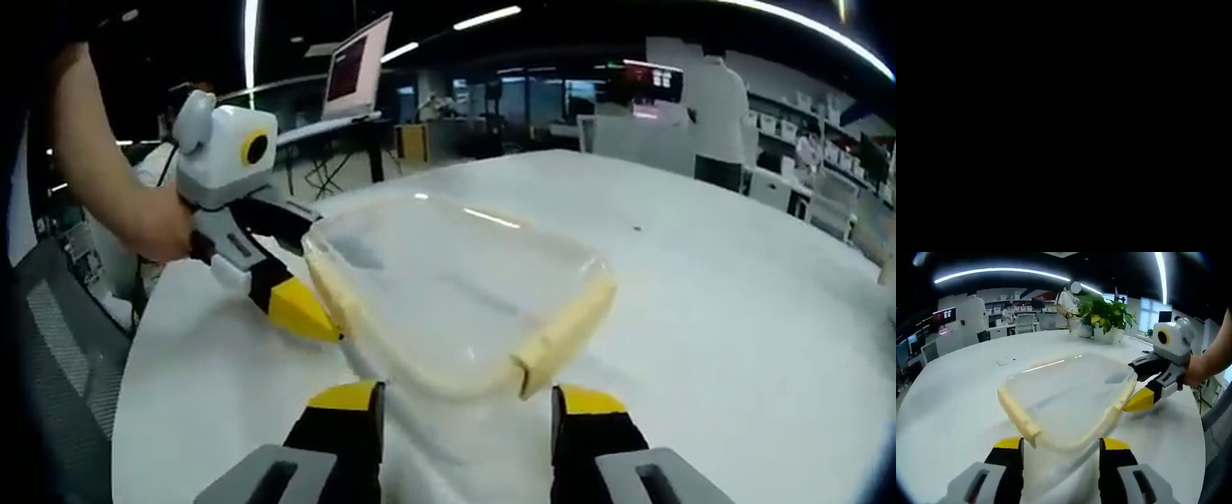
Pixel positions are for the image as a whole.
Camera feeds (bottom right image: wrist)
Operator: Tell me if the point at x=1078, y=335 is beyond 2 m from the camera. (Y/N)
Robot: N
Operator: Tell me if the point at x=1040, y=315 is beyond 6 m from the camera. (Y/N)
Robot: N
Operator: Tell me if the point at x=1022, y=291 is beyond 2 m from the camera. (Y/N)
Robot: Y
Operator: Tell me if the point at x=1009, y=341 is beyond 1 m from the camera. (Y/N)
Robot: N
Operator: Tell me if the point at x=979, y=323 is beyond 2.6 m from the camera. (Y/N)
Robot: N
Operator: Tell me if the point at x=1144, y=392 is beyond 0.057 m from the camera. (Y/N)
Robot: Y
